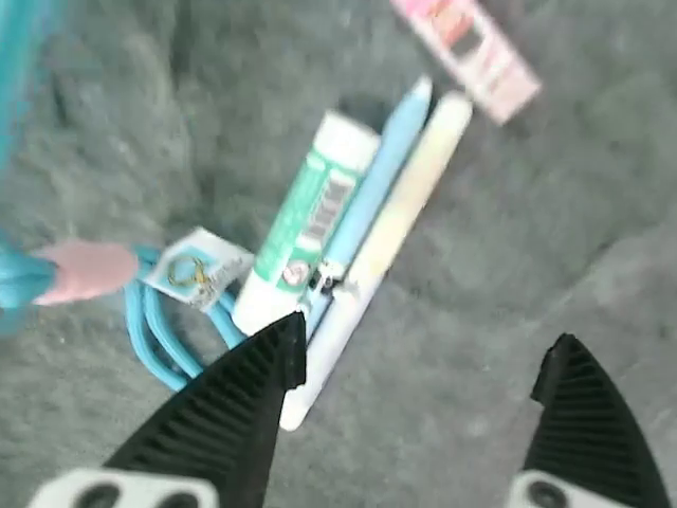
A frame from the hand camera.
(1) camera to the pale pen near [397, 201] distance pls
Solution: Roughly 0.167 m from the viewpoint.
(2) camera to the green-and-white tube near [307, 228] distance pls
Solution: Roughly 0.164 m from the viewpoint.
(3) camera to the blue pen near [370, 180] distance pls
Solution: Roughly 0.164 m from the viewpoint.
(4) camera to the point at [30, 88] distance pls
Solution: Roughly 0.161 m from the viewpoint.
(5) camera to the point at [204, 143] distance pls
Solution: Roughly 0.166 m from the viewpoint.
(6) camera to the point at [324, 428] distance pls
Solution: Roughly 0.207 m from the viewpoint.
